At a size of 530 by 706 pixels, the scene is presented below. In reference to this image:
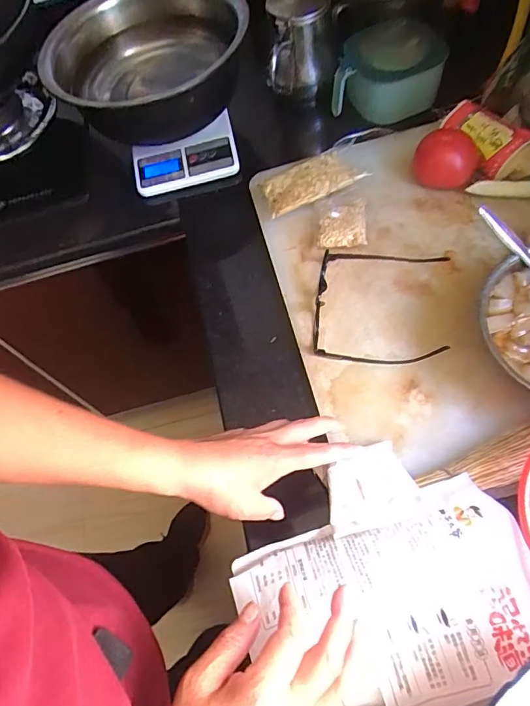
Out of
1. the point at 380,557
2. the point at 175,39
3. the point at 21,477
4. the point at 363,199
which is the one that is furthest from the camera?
the point at 175,39

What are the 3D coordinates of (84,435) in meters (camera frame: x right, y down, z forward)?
(-0.126, 0.057, 0.339)

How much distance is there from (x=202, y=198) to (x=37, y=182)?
36.8 cm

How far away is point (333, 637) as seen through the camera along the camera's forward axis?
30.1 centimetres

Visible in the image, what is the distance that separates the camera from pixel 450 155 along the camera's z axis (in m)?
0.59

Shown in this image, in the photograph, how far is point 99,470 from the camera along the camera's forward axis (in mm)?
343

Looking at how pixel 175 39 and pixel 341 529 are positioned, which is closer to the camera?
pixel 341 529

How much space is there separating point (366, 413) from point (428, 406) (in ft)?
0.21

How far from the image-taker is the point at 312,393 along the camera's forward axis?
0.53m

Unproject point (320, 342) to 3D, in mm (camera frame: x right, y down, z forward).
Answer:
(61, -11, 541)

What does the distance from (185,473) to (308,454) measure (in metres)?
0.10

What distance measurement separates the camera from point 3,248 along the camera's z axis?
84.6 centimetres

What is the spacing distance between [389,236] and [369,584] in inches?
15.97

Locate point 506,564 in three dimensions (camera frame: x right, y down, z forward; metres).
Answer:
(0.186, 0.164, 0.376)

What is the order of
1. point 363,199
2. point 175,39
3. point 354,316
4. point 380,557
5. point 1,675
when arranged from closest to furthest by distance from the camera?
point 1,675, point 380,557, point 354,316, point 363,199, point 175,39

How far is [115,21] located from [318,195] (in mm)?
448

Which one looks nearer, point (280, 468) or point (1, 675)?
point (1, 675)

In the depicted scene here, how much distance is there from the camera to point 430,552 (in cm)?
37.9

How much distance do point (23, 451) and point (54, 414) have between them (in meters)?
0.03

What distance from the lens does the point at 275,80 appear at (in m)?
0.69

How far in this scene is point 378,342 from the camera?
0.54 m

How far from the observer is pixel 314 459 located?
0.40m

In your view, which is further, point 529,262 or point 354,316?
point 354,316
